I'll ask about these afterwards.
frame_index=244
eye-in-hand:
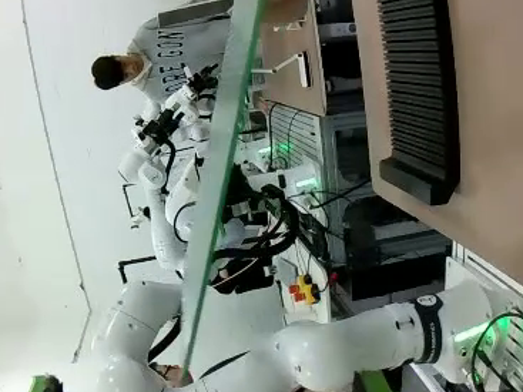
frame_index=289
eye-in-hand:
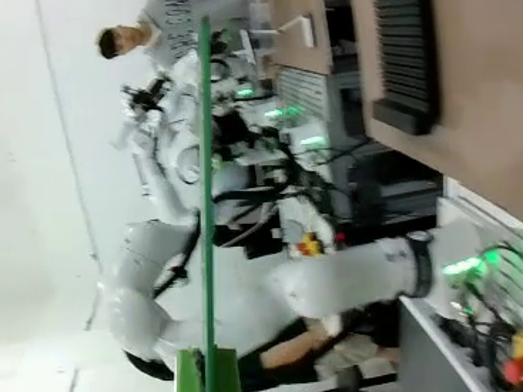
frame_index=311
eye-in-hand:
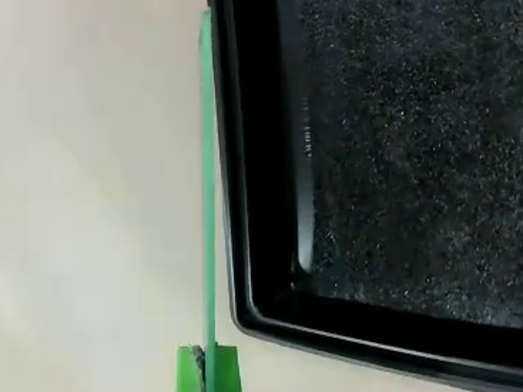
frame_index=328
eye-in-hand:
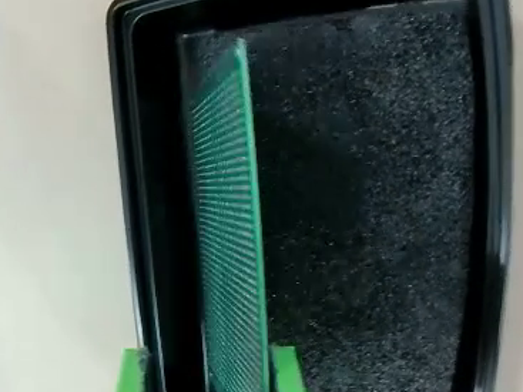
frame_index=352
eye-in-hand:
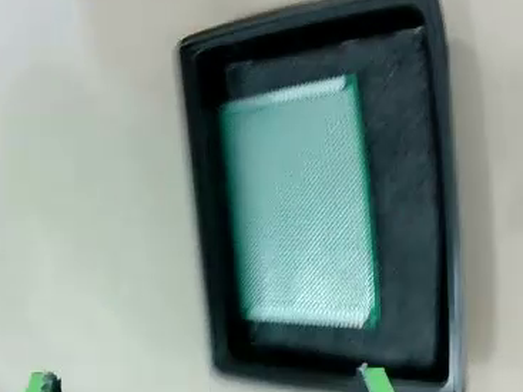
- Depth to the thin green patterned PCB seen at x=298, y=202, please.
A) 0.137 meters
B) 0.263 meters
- B)
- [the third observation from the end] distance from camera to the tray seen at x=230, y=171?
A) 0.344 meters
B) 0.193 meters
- B)
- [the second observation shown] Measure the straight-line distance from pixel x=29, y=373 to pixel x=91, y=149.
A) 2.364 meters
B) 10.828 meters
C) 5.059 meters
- A)
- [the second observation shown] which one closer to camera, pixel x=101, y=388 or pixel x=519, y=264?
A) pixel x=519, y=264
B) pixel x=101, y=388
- A)
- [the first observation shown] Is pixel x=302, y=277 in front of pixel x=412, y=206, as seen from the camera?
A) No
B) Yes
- A)
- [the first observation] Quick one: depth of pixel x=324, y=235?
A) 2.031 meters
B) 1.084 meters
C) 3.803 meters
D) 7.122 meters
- A)
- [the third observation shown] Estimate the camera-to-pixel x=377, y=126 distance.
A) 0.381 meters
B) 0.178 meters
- B)
